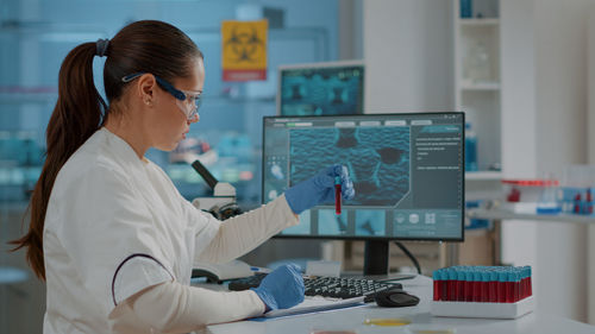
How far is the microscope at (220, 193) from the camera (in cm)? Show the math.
Edges: (193, 161), (241, 213)
True span ≈ 20.3 cm
Apparent span = √((241 - 193)² + (213 - 161)²) = 71 px
Focal length ≈ 650 px
Distance from the camera = focal length × true span / apparent span = 650 × 20.3 / 71 = 185.8 cm
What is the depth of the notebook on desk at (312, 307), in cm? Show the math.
Edges: (261, 316), (364, 302)
True span ≈ 22.2 cm
Apparent span = √((364 - 261)² + (316 - 302)²) = 104 px
Distance from the camera = focal length × true span / apparent span = 650 × 22.2 / 104 = 138.8 cm
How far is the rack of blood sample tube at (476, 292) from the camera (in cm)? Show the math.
Edges: (432, 293), (533, 293)
True span ≈ 19.7 cm
Apparent span = 533 - 432 = 101 px
Distance from the camera = focal length × true span / apparent span = 650 × 19.7 / 101 = 126.8 cm
